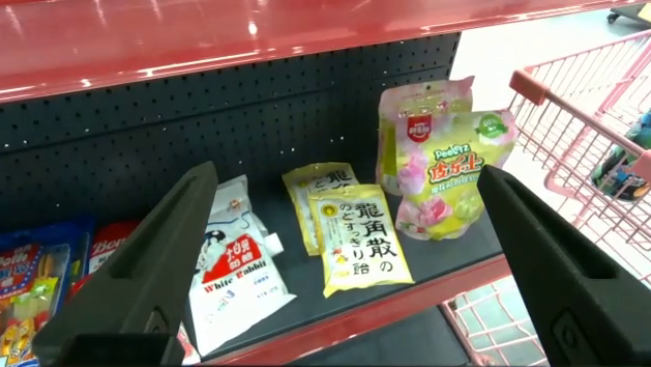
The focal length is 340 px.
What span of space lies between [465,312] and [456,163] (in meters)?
0.564

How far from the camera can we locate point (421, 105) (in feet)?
1.729

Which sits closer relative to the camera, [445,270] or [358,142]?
[445,270]

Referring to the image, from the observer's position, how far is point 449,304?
0.887 m

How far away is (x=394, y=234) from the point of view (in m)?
0.539

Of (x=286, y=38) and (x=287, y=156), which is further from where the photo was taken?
(x=287, y=156)

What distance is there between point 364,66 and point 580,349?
1.815 ft

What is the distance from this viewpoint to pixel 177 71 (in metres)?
0.158

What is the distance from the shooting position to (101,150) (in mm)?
503

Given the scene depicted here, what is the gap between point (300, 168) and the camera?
65.0 centimetres

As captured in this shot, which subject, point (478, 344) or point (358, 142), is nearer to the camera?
point (358, 142)

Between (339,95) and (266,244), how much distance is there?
0.924 feet

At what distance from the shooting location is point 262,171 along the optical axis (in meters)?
0.629

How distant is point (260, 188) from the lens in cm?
63.2

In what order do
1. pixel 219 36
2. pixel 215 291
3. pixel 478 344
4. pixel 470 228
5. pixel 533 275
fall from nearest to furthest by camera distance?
1. pixel 533 275
2. pixel 219 36
3. pixel 215 291
4. pixel 470 228
5. pixel 478 344

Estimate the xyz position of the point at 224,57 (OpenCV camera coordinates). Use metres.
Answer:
(-0.049, -0.060, 0.162)

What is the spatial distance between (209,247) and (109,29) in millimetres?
382

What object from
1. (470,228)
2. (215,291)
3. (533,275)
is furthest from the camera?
(470,228)

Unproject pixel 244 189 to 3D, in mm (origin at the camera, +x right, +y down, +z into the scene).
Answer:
(-133, 10, 556)

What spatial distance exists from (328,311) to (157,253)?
0.417m

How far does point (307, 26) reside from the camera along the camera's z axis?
17.1 centimetres

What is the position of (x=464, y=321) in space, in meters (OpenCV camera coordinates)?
(0.353, 0.353, 0.860)

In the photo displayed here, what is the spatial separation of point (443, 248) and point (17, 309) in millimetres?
601
